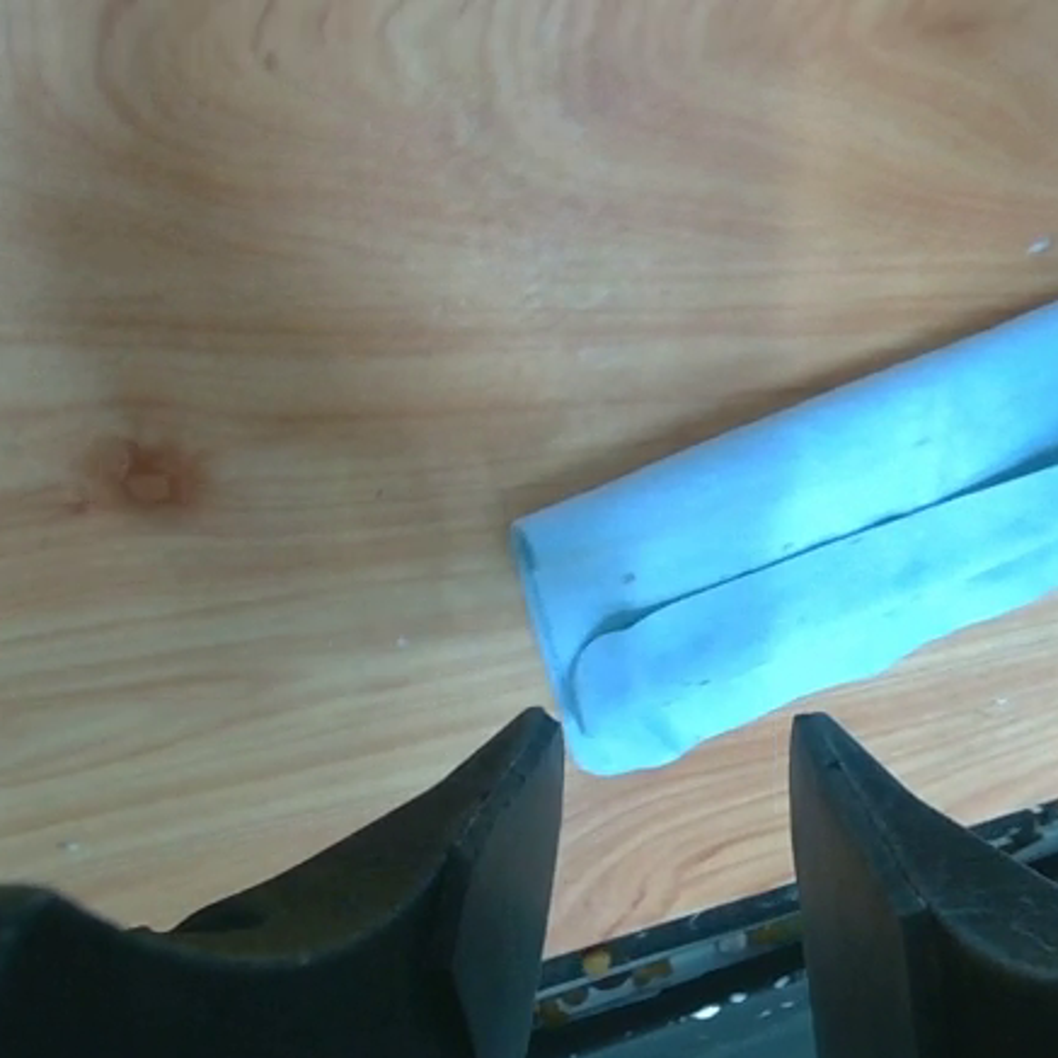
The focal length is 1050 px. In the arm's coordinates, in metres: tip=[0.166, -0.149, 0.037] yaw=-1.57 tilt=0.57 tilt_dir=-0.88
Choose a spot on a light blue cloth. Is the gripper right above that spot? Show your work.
Light blue cloth: pixel (734, 579)
Spot straight below the gripper: (595, 617)
Gap right in the picture ~ 0.026 m
Gap up in the picture ~ 0.002 m
Picture right, in the arm's axes = (cos(yaw), sin(yaw)) = (cos(-1.57), sin(-1.57)) = (0.001, -1.000)
Picture up, in the arm's axes = (-sin(yaw), cos(yaw)) = (1.000, 0.001)
Move = gap right * picture right + gap up * picture up = 0.026 * (0.001, -1.000) + 0.002 * (1.000, 0.001) = (0.002, -0.026) m
New position = tip + move = (0.166, -0.149) + (0.002, -0.026) = (0.168, -0.175) m
Distance to move = sqrt(0.002**2 + (-0.026)**2) = 0.026 m
Lined up (within 0.02 m)? 0.026 >= 0.02, so no
